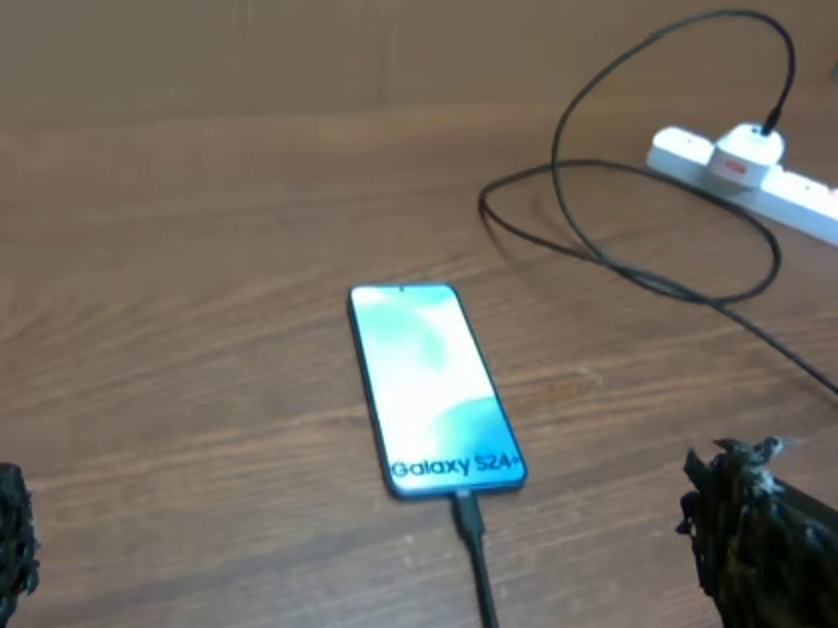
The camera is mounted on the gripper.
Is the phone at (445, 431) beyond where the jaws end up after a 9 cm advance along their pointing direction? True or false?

True.

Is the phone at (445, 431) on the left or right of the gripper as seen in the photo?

Right.

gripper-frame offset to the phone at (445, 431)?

Right by 5.5 cm, down by 16.6 cm and forward by 21.2 cm.

